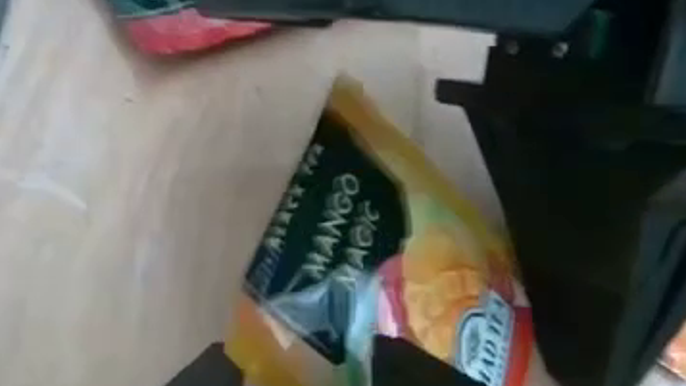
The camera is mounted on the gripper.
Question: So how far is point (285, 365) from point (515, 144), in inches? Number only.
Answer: 2.7

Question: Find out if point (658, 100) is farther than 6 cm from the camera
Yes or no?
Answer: yes

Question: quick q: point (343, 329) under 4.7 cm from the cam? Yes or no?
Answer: no

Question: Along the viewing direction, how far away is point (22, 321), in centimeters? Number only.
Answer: 10.5

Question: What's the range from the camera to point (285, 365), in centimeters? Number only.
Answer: 10.0

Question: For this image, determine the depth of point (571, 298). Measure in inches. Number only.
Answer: 5.5

